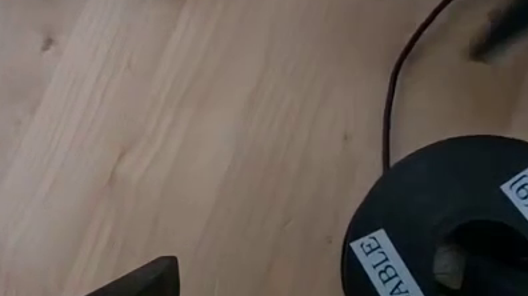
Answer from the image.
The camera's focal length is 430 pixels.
sideways offset the small round black spool at pixel [435, 203] vs gripper
(Unit: mm)

29 right

Camera frame question: should the TCP go up or down to point at the small round black spool at pixel [435, 203]?

up

Looking down the gripper's axis, how far ahead of the tips is the small round black spool at pixel [435, 203] (mm)?

6

